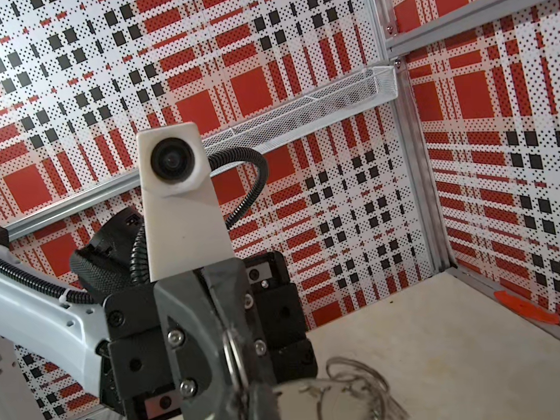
Between the spot at x=54, y=391 and the spot at x=440, y=375, the one more in the foreground is the spot at x=440, y=375.
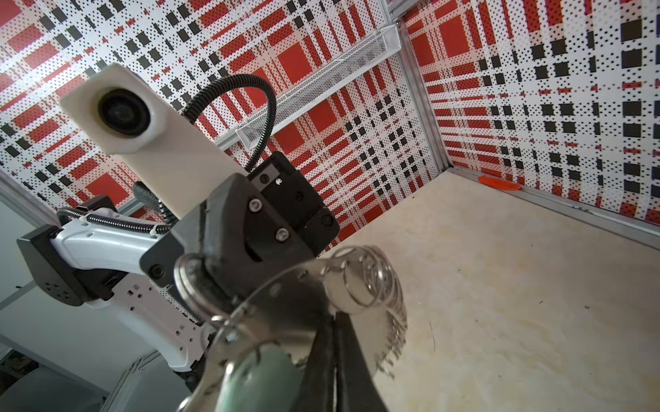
Between the spot at x=88, y=42 and the spot at x=593, y=180, the one more in the foreground is the spot at x=593, y=180.
